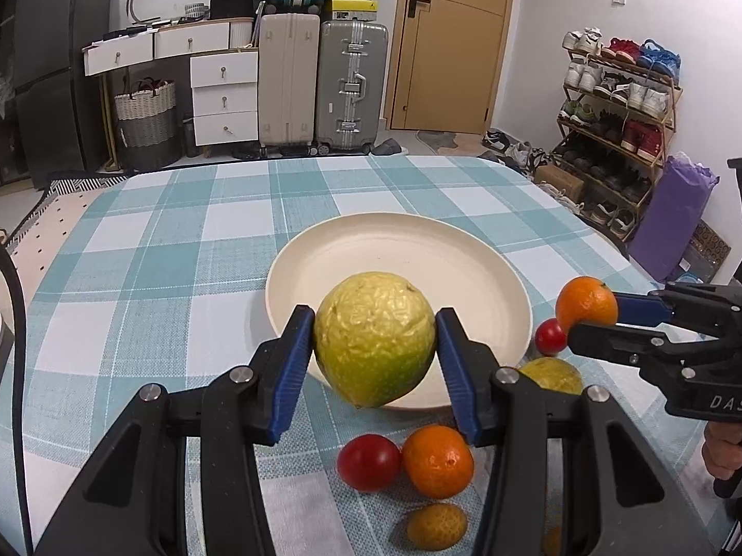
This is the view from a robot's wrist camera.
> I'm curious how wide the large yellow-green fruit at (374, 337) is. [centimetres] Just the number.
4.5
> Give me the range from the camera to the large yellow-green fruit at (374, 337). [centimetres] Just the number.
9.6
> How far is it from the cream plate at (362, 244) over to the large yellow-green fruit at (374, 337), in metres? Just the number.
0.196
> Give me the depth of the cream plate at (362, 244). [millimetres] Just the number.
291
